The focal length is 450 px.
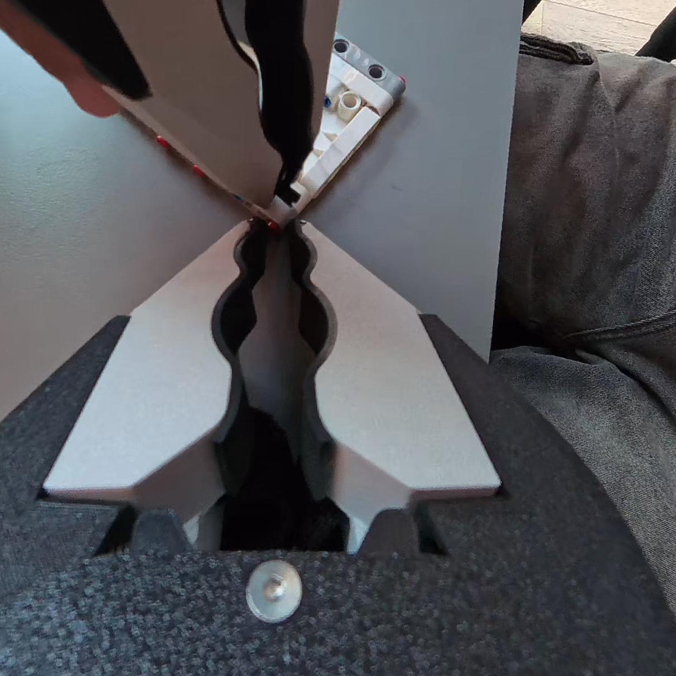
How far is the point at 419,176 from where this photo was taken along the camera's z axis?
160 mm

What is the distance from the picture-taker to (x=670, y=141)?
0.341m

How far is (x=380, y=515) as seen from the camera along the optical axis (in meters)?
0.065

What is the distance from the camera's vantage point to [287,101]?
10.6 cm

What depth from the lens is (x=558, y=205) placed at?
1.132 ft

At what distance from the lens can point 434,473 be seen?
72 mm

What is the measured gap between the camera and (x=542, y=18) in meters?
1.077

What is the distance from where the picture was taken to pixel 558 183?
1.117 ft

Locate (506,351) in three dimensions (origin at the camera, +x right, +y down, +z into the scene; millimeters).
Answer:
(139, 6, 415)

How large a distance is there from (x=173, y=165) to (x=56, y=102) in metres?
0.047

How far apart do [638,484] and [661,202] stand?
0.190 meters

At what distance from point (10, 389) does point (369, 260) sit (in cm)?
11.9

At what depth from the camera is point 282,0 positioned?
8.4 cm

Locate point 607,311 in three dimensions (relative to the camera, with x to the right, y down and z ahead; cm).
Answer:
(19.5, -2.5, 36.3)

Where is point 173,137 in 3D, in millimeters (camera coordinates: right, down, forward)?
(-33, -40, 82)
